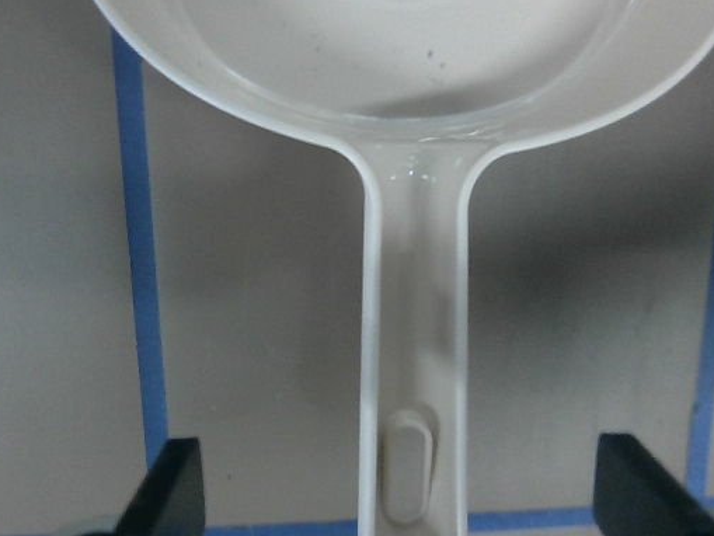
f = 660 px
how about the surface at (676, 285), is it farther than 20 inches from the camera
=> no
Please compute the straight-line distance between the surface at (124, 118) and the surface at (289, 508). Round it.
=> 7 inches
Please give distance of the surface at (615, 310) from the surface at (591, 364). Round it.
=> 1 inch
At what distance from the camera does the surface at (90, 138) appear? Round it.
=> 10 inches
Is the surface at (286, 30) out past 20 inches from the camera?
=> no
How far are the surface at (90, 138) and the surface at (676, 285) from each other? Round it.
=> 10 inches
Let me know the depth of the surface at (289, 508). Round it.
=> 11 inches
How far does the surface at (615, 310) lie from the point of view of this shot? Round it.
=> 11 inches
